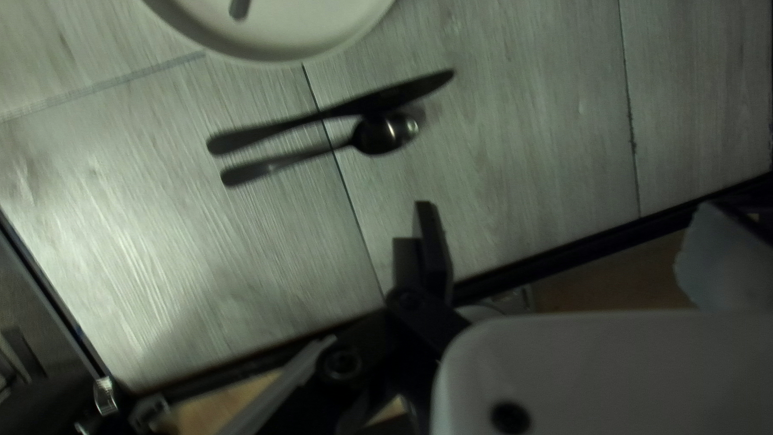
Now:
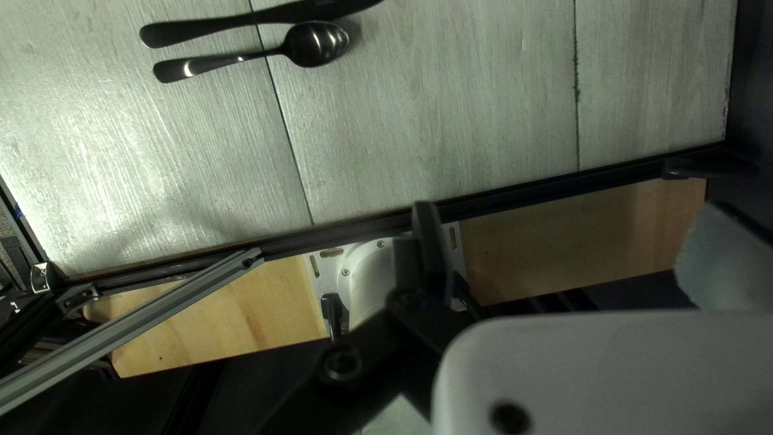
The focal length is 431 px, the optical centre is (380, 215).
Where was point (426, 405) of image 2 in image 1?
on the gripper
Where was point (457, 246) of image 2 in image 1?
[529, 304]
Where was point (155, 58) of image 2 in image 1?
[222, 165]
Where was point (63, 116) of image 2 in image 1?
[126, 231]
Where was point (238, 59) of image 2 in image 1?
[305, 156]
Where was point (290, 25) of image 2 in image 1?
[356, 118]
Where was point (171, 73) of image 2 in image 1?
[238, 178]
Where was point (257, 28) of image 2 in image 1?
[323, 124]
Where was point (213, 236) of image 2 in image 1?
[283, 327]
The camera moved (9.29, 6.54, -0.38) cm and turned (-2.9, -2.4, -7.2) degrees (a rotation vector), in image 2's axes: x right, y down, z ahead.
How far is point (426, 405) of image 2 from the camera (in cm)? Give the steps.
Same point in image 1: it moves with the camera, so can't triangulate
Estimated depth ≈ 10.5 cm
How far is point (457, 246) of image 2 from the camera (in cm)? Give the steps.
Same point in image 1: (529, 304)
Lens distortion: small
Corrected for the turn = (529, 304) rotated by (2.9, 2.4, 7.2) degrees = (537, 302)
Shift in x = 537 - 457 = 80 px
Pixels from centre = 537 - 380 = 157 px
Depth = (focal length × move right - pixels from centre × move ahead) / shift = (431 × 9.29 - 157 × (-0.38)) / 80 = (4003.99 - (-59.66)) / 80 = 4063.65 / 80 = 50.8 cm
